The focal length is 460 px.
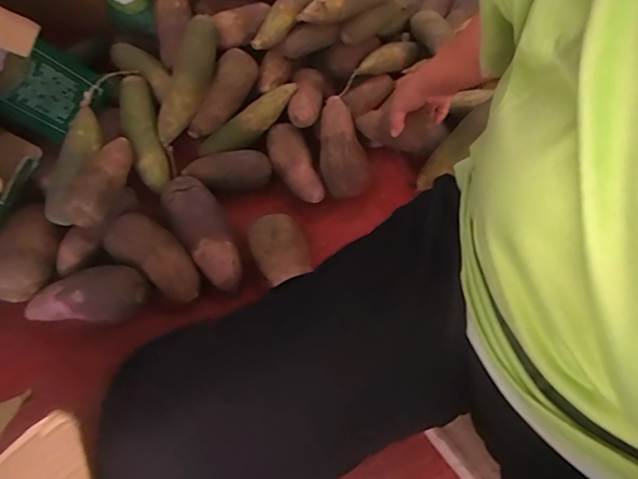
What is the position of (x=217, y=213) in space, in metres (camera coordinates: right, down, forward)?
(-0.162, -0.042, 0.723)

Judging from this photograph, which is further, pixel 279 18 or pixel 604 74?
pixel 279 18

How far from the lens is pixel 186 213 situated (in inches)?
28.26

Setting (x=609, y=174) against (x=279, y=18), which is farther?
(x=279, y=18)

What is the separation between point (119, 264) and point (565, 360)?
1.996ft

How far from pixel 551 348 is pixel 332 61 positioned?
71.0cm

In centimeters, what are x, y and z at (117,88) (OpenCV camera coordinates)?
(-35.0, -26.2, 77.2)

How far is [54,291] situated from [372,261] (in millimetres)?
530

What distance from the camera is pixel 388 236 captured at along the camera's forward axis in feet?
1.238

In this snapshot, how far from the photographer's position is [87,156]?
2.324 feet

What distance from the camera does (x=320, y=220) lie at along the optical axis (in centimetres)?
76.8

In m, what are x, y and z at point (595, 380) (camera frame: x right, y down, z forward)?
(0.144, 0.073, 0.247)

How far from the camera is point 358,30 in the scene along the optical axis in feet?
2.701

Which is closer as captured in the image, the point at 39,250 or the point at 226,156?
the point at 39,250

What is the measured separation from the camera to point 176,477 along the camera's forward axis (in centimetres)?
26.9

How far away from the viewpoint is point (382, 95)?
841 mm

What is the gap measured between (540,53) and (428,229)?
0.154 m

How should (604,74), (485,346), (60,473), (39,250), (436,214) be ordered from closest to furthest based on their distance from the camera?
(604,74)
(60,473)
(485,346)
(436,214)
(39,250)

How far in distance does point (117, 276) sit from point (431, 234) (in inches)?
19.42

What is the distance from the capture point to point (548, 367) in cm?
27.8

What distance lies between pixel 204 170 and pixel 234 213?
0.090 metres

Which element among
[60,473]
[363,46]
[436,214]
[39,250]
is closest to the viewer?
[60,473]

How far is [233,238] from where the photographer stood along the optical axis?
0.717 meters
